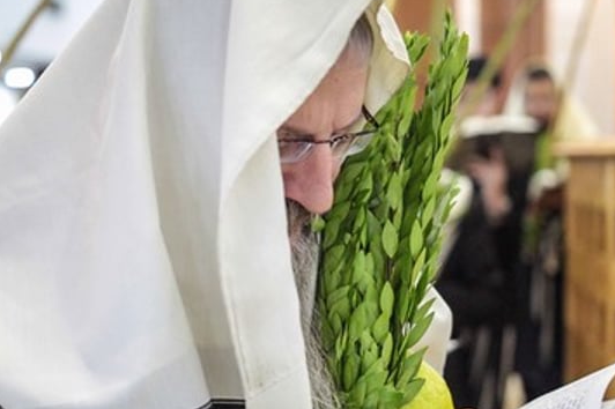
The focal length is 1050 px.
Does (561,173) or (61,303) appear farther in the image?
(561,173)

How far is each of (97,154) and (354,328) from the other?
330 mm

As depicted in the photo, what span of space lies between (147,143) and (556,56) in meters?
14.8

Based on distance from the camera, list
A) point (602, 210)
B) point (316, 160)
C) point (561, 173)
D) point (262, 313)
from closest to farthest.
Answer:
point (262, 313) → point (316, 160) → point (602, 210) → point (561, 173)

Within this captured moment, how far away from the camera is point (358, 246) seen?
46.0 inches

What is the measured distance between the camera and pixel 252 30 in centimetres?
97

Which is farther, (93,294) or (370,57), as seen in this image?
(370,57)

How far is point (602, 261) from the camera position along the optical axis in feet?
10.6

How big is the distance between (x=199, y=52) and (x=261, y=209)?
0.17 metres

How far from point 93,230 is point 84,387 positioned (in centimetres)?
15

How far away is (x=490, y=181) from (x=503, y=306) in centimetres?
51

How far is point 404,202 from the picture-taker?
1208mm

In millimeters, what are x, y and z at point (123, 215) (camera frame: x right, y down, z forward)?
(-166, 10, 946)

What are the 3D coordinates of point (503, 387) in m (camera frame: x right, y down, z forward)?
(0.80, 0.75, 4.30)

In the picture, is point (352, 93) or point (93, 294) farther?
point (352, 93)

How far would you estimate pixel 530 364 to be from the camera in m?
4.41

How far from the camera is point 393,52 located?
1182 millimetres

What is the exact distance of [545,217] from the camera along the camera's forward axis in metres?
4.56

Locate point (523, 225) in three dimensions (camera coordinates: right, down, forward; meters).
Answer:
(0.88, 0.09, 4.35)

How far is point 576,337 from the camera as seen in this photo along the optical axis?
3709 mm

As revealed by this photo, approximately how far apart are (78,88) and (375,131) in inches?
13.6

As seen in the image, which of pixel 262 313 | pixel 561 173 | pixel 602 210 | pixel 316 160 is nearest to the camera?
pixel 262 313

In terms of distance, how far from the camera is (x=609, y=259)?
3.13 m
